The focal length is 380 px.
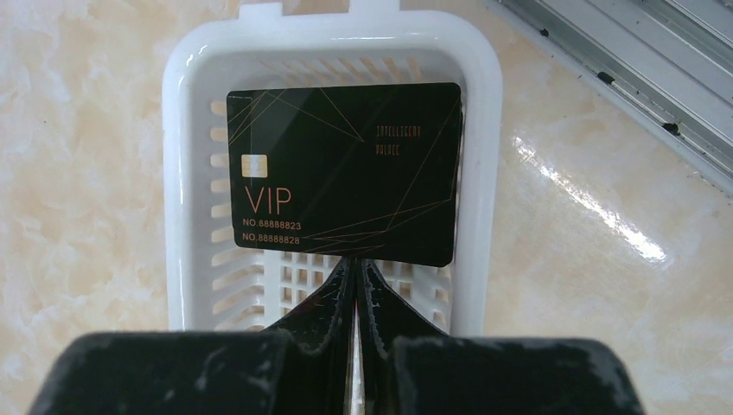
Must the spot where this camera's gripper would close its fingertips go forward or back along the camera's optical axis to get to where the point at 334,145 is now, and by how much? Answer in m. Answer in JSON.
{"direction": "back", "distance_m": 0.020}

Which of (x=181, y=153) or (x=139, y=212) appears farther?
(x=139, y=212)

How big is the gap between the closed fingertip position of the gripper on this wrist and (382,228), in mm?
25

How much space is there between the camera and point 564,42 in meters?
0.145

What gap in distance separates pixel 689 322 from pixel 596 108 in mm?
81

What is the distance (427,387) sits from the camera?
31 millimetres

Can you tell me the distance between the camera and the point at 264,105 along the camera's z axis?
0.439ft

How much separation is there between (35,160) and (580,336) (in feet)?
0.895

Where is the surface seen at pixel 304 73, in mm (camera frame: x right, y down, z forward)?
(-22, -48, 132)

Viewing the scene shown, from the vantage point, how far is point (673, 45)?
137 millimetres

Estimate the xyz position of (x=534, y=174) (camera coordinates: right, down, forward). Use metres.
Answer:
(0.061, -0.013, 0.135)

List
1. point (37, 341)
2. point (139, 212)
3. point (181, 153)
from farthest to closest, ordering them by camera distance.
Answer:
point (37, 341) → point (139, 212) → point (181, 153)

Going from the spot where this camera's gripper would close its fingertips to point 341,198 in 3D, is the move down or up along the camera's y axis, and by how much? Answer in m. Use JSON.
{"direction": "up", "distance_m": 0.025}

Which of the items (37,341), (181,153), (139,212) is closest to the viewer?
(181,153)

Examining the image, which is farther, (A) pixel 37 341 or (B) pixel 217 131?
(A) pixel 37 341

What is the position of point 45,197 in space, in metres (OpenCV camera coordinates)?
(-0.172, -0.007, 0.198)

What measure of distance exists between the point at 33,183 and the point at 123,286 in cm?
7.6

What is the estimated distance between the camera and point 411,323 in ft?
0.270

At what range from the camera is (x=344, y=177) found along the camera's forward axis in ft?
0.427

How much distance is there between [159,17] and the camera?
165 millimetres

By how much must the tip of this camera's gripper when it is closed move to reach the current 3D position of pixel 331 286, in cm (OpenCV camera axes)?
(-0.6, 0.1, -4.2)

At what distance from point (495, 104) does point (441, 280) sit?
72mm

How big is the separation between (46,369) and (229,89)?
0.213 metres

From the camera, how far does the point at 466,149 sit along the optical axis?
0.345ft

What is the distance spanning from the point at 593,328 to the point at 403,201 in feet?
0.283

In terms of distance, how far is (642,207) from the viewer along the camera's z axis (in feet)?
0.419

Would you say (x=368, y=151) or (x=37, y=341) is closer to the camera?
(x=368, y=151)
